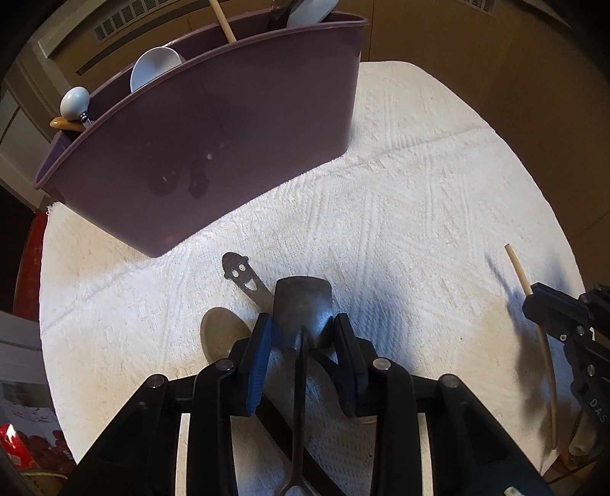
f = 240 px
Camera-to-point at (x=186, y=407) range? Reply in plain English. That's 64 mm.
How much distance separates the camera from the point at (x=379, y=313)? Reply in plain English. Roughly 127 mm from the viewpoint.
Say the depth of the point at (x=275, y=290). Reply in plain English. Roughly 134 mm from the viewpoint.
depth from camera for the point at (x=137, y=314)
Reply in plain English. Maybe 132 mm.
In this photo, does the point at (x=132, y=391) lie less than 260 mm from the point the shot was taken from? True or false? true
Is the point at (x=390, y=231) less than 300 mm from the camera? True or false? true
